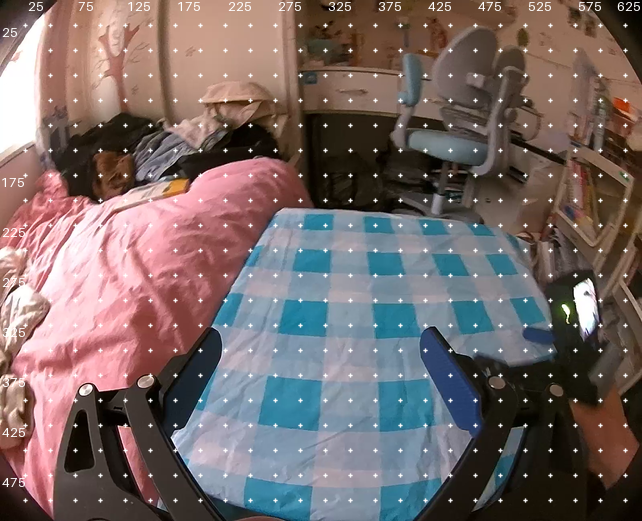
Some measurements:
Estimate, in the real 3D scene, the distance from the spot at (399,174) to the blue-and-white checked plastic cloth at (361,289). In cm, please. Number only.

121.1

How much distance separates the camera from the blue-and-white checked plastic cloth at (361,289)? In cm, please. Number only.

33.1

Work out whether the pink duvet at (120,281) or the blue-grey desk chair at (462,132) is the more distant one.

blue-grey desk chair

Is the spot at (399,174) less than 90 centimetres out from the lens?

no

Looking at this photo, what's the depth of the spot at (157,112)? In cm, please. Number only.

84.0

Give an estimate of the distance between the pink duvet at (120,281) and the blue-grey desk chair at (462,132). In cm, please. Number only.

93.9

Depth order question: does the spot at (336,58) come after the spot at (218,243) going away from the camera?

yes

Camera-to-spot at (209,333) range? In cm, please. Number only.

10.0

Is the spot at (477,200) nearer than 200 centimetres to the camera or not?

yes

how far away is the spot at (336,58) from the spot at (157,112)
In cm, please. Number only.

93.4

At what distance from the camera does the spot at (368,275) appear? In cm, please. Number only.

35.1

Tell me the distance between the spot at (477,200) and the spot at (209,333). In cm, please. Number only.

129.9

